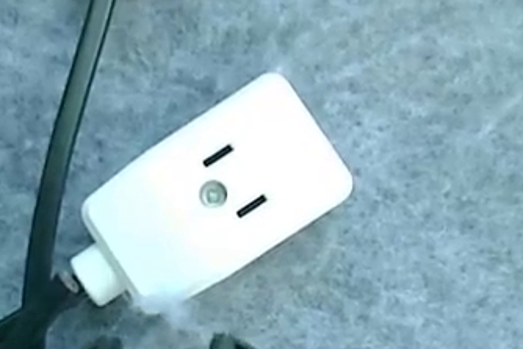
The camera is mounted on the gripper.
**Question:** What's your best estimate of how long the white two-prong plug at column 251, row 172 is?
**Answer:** 5.5 centimeters

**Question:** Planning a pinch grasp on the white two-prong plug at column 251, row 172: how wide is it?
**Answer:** 2.8 centimeters

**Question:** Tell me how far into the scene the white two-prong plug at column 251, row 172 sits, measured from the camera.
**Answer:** 13.6 centimeters

